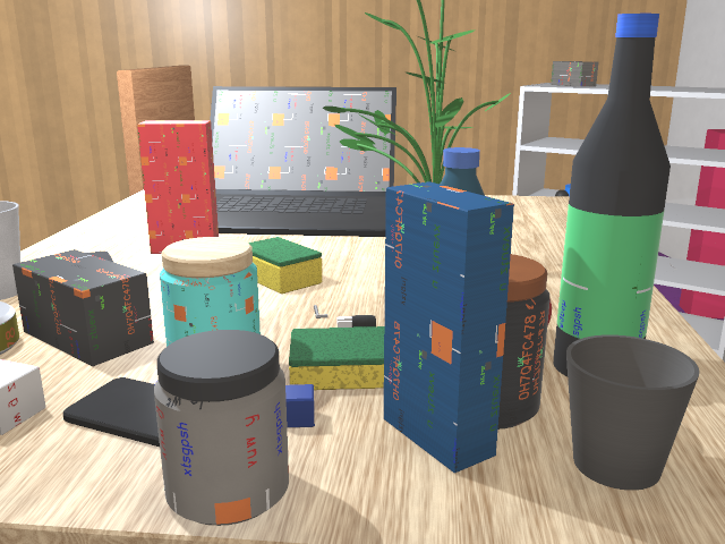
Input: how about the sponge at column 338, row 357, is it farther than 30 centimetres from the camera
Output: Yep.
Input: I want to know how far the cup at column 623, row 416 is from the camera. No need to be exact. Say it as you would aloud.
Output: Forty-three centimetres.
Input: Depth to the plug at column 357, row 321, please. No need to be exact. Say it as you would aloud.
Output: Sixty-nine centimetres.
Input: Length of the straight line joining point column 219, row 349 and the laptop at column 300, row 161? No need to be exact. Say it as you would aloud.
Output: Ninety centimetres.
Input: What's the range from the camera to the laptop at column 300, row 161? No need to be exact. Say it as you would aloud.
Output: One hundred twenty-eight centimetres.
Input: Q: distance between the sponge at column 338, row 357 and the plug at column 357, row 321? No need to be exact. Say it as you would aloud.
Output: Twelve centimetres.
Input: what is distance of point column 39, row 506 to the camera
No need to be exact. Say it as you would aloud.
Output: Forty-three centimetres.
